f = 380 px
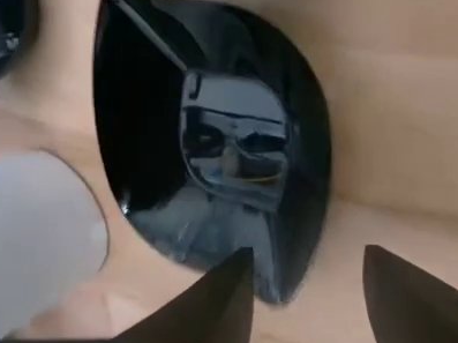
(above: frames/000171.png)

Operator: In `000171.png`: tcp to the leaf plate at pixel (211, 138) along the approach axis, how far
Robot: 2.2 centimeters
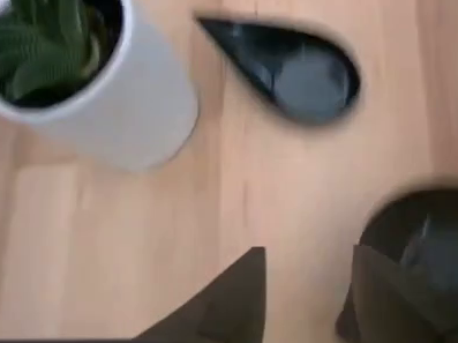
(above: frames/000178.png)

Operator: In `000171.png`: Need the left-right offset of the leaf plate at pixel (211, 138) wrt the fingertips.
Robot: left by 3.1 centimeters
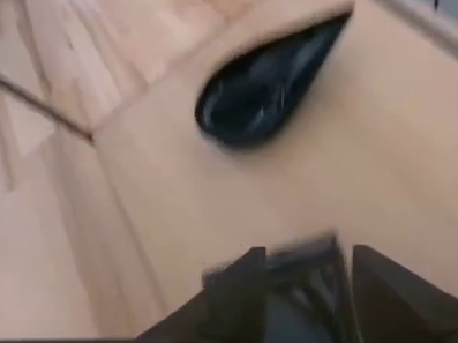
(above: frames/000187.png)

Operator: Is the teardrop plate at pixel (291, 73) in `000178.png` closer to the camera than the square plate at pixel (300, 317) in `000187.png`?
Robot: no
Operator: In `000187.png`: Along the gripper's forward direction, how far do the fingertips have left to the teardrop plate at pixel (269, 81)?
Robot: 11.5 centimeters
